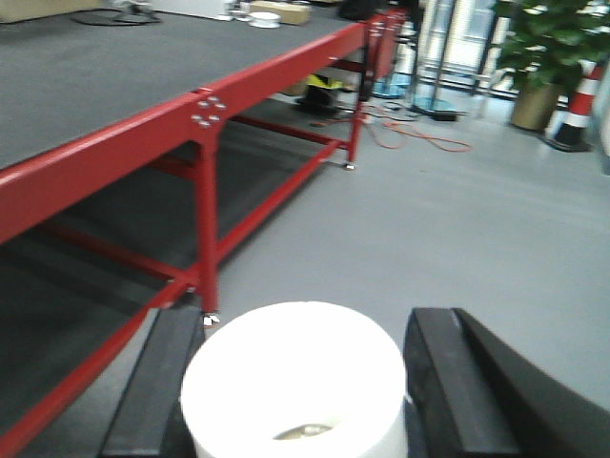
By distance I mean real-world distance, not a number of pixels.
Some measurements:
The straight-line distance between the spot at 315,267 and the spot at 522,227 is 1.0 meters.
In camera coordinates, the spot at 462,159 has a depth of 2.8 meters.
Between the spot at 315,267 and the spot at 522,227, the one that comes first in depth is the spot at 315,267.
